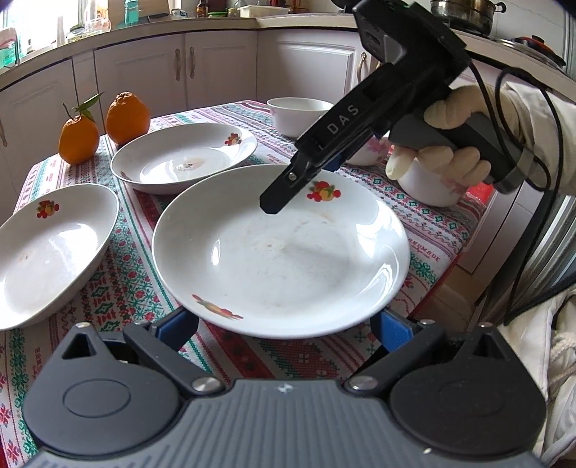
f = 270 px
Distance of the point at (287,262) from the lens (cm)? 18.8 cm.
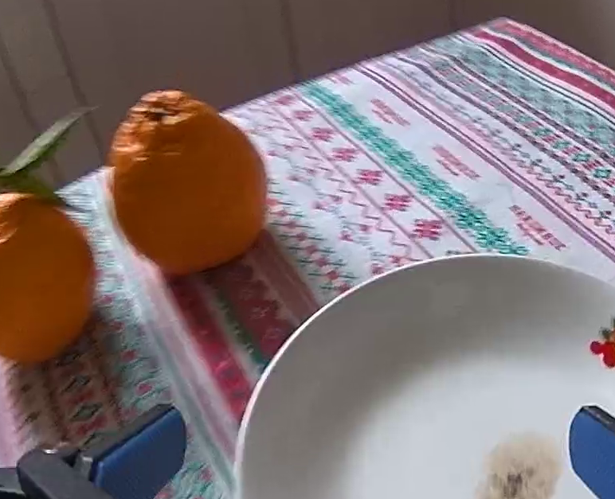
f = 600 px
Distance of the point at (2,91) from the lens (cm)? 79.3 cm.
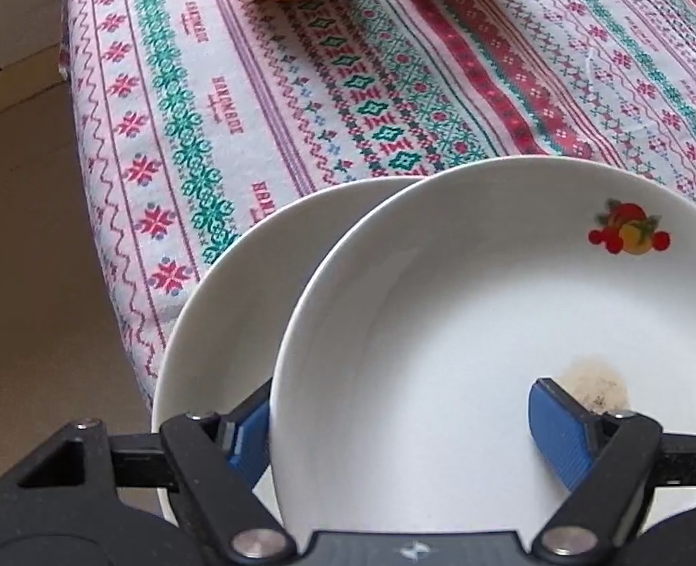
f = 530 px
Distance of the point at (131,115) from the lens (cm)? 23.5 cm.
